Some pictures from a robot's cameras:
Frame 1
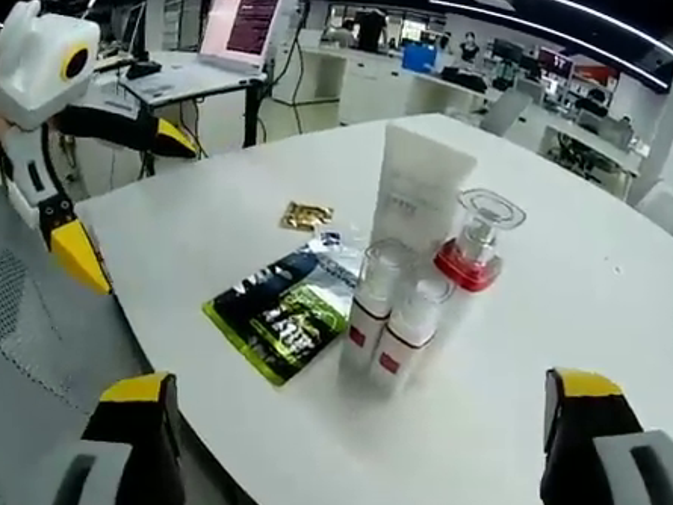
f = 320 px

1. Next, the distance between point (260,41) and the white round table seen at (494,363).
27.0 inches
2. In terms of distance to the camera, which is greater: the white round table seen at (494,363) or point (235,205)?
point (235,205)
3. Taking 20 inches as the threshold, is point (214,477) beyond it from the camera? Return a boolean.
false
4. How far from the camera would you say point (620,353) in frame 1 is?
10.8 inches
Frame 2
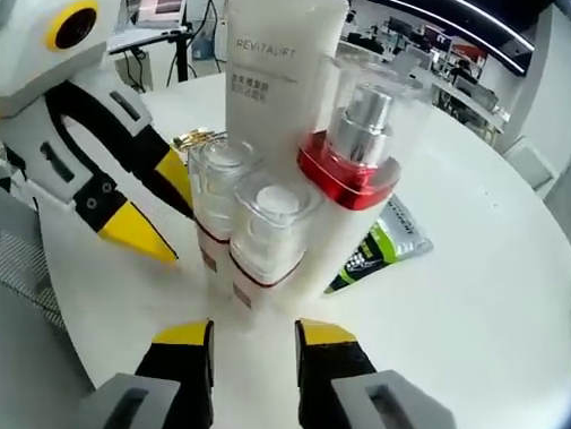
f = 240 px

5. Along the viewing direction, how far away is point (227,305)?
6.6 inches
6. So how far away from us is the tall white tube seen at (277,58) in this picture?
3.2 inches
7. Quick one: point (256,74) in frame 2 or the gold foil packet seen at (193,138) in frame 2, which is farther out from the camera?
the gold foil packet seen at (193,138) in frame 2
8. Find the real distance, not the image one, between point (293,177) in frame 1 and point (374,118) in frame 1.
95.6 inches
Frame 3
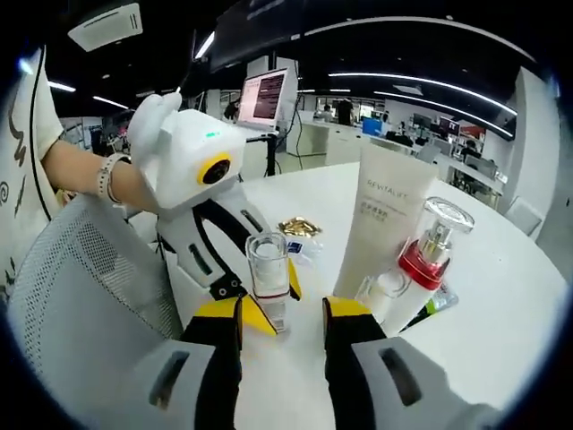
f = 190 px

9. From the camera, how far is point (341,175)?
25.4 inches
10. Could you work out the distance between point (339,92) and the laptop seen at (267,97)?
202.5 inches
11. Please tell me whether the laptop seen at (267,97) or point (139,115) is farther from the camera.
the laptop seen at (267,97)
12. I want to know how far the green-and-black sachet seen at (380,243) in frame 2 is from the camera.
9.1 inches
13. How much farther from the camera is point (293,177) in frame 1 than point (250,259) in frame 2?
16.7 inches
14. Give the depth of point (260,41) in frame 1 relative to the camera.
21.5 inches
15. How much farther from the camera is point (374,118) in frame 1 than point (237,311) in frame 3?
101.2 inches
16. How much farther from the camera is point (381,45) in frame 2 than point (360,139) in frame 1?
42.5 inches
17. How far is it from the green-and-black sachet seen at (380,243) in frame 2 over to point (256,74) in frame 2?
7.8 inches
